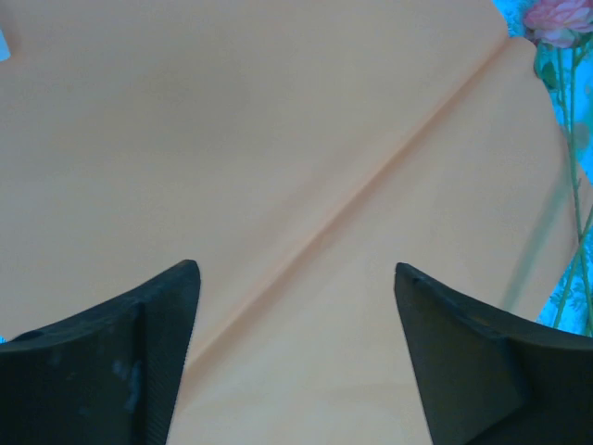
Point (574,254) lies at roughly 18.3 in from the camera.
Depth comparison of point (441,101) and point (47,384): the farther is point (441,101).
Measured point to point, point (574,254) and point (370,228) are 12.5 in apart.
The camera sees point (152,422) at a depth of 4.0 in.
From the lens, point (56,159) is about 9.6 in away.
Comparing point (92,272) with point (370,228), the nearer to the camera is point (92,272).
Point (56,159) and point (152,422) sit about 8.3 in from each other.
